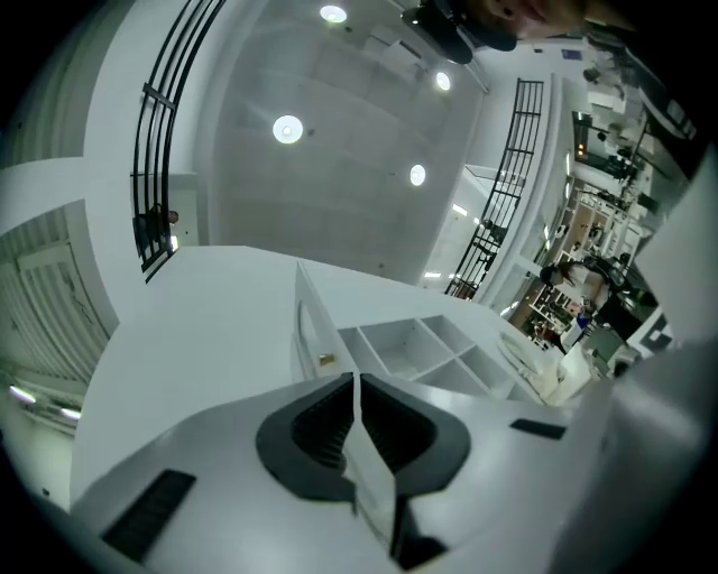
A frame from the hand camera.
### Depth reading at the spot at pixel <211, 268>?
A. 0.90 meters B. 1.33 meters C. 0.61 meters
B

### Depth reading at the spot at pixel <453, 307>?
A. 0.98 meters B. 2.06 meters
B

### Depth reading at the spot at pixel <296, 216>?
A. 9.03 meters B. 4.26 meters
B

